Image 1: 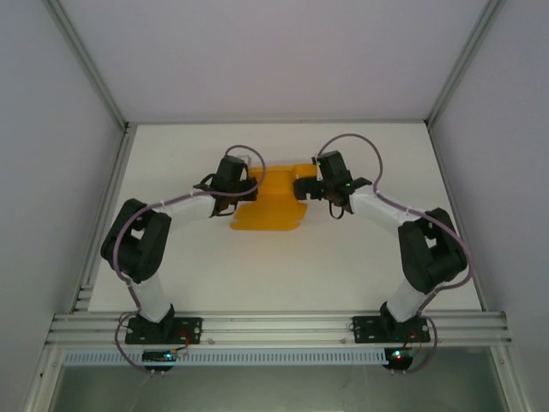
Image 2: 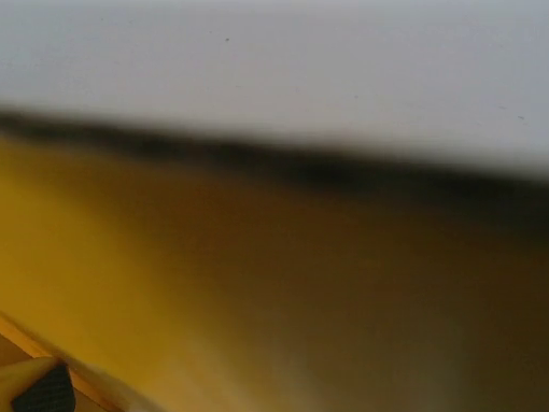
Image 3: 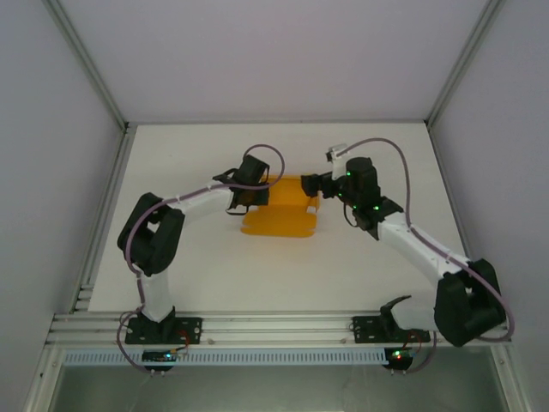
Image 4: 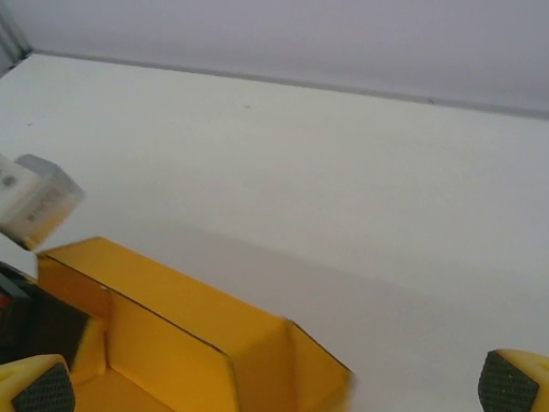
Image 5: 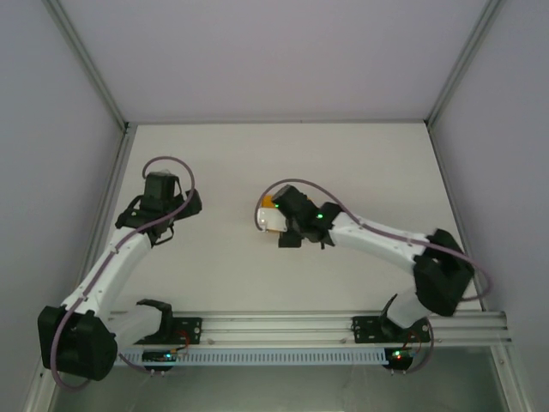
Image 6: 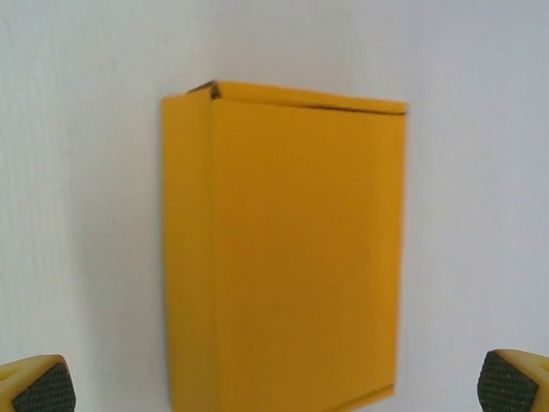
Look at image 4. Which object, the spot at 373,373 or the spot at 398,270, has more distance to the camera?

The spot at 398,270.

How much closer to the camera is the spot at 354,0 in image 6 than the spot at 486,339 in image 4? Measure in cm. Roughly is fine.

5 cm.

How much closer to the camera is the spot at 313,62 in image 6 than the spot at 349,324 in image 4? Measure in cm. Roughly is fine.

9 cm.

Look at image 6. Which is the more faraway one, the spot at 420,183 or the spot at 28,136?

The spot at 420,183.

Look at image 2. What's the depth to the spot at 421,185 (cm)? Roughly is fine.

~19 cm.

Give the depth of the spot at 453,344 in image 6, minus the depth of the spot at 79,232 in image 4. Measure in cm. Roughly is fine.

-10 cm.

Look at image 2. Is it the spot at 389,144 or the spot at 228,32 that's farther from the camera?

The spot at 228,32.

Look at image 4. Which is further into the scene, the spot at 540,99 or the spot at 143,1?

The spot at 143,1.

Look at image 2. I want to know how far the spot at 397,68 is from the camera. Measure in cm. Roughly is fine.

~21 cm.

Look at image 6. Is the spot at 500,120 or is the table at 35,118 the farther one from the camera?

The spot at 500,120.

